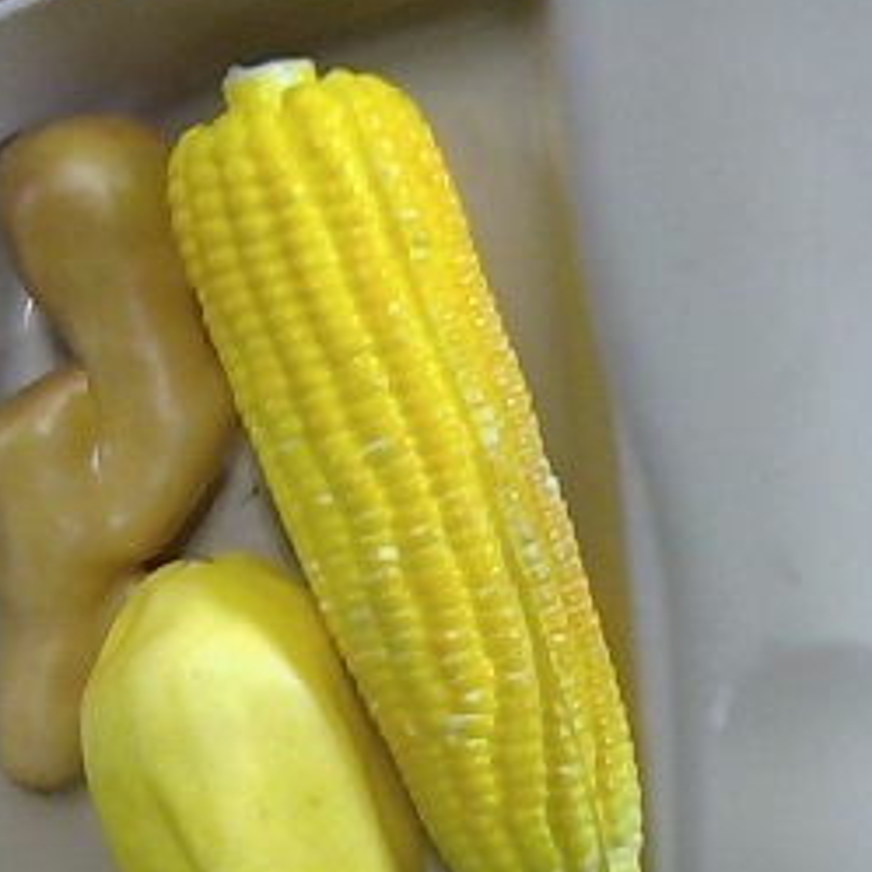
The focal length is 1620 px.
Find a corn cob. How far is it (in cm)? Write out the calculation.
Pixel: (337, 278)
Edge pixels: (317, 587), (557, 500)
Size in the image = √((557 - 317)² + (587 - 500)²) = 255 px
Physical size ≈ 4.5 cm
Distance = focal length × physical size / size in the image = 1620 × 4.5 / 255 = 28.6 cm
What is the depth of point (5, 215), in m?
0.315
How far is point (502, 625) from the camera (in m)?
0.284
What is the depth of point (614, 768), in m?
0.292
